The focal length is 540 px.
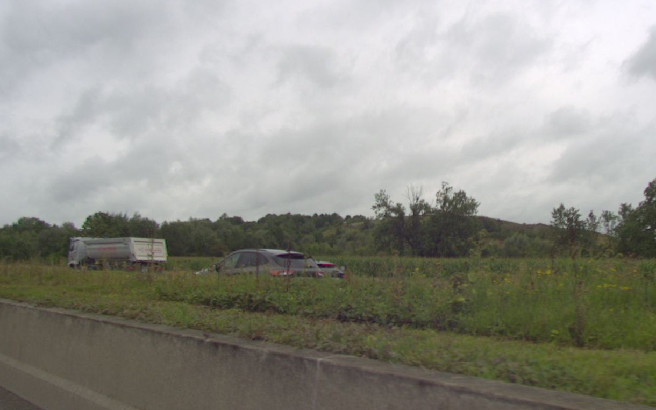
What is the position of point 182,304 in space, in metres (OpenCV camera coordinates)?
(-1.79, 1.21, 6.82)

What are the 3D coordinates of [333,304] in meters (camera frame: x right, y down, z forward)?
(0.06, 1.03, 5.59)

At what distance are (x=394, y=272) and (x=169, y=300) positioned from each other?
3.46 m

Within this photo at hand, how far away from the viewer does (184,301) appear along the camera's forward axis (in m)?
7.21

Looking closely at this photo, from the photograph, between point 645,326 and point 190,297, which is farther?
point 190,297

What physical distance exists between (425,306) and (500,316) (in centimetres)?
78

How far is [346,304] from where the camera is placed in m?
5.32

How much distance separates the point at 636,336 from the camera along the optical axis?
10.1 ft

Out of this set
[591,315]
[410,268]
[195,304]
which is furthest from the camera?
[195,304]

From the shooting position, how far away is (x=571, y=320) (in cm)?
362

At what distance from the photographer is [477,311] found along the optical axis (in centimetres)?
451

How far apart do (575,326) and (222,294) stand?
14.2 feet

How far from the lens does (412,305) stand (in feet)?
16.0

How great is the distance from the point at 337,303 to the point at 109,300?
11.5ft

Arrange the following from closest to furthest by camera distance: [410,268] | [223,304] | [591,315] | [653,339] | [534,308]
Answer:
[653,339], [591,315], [534,308], [410,268], [223,304]

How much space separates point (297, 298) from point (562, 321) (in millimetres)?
3048

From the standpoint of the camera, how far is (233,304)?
21.3ft

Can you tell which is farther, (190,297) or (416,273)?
(190,297)

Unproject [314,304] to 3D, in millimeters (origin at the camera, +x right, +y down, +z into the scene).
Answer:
(-141, 1046, 5752)

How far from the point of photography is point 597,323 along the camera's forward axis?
3454 millimetres

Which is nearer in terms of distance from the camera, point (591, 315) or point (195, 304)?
point (591, 315)

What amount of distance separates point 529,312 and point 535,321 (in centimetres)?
10

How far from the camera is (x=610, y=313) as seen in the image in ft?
11.5
